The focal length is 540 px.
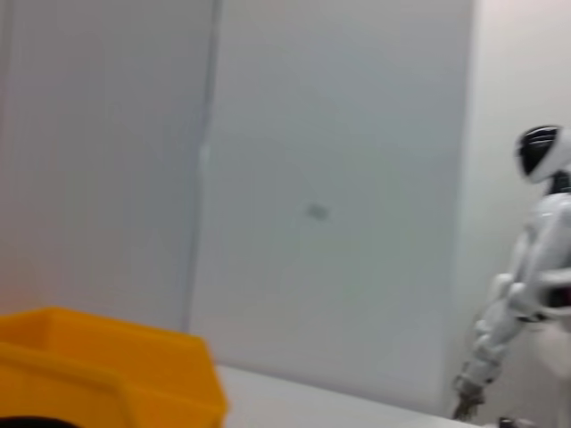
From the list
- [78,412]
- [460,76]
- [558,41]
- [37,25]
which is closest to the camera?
[78,412]

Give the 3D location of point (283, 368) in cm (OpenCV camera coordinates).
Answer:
(0.5, 22.9, 81.9)

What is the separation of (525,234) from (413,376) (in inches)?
52.64

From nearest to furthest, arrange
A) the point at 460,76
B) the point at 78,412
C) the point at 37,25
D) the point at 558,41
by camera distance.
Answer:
the point at 78,412 → the point at 37,25 → the point at 460,76 → the point at 558,41

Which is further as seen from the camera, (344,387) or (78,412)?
(344,387)

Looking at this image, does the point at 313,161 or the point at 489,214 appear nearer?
the point at 313,161

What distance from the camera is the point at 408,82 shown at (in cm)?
78.1

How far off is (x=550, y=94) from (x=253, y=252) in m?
1.83

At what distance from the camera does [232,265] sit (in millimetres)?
853

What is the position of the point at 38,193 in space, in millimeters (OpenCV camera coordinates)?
(-244, -24, 557)

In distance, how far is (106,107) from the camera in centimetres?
64.2

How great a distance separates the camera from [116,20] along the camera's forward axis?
0.64 m

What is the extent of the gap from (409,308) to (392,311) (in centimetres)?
2.4

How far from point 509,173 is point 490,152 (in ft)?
0.37

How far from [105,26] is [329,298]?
0.47 metres

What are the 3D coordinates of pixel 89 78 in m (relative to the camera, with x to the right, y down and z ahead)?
(-0.212, -0.154, 0.611)

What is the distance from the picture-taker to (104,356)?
55.6cm

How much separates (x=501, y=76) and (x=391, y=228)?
174.1cm

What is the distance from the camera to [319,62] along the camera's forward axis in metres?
0.82

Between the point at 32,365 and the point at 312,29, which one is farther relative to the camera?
the point at 312,29

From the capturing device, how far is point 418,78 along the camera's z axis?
77.7cm

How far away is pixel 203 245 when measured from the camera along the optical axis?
34.19 inches

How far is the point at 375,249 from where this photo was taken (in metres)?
0.79
